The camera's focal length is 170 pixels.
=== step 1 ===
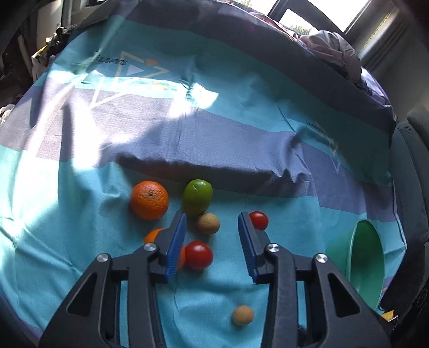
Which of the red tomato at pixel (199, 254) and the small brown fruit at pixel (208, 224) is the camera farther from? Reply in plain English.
The small brown fruit is the more distant one.
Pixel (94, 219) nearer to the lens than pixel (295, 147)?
Yes
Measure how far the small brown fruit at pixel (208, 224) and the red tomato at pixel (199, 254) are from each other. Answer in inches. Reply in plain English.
Roughly 1.4 inches in a straight line.
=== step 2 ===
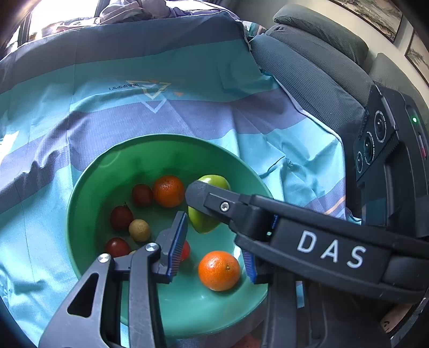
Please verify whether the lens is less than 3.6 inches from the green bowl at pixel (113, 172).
No
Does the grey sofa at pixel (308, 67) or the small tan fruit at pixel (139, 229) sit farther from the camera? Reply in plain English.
The grey sofa sits farther back.
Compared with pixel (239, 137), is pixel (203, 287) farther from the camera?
No
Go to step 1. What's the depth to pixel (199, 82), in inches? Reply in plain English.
12.5 inches.
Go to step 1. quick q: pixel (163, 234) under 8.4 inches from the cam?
Yes
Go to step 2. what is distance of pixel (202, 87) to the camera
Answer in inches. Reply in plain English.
The depth is 19.1 inches.
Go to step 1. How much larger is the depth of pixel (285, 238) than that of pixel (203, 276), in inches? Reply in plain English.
Something like 2.3 inches.
